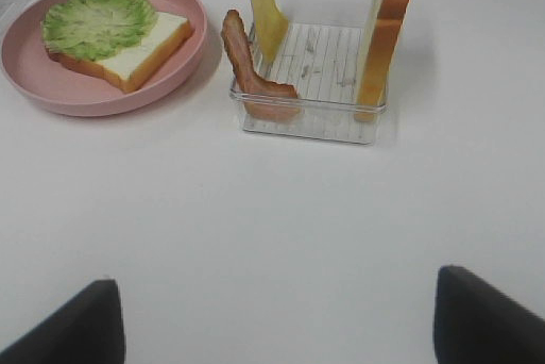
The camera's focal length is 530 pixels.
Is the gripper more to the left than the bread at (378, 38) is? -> yes
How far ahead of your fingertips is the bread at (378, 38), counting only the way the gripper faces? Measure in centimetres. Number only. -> 32.4
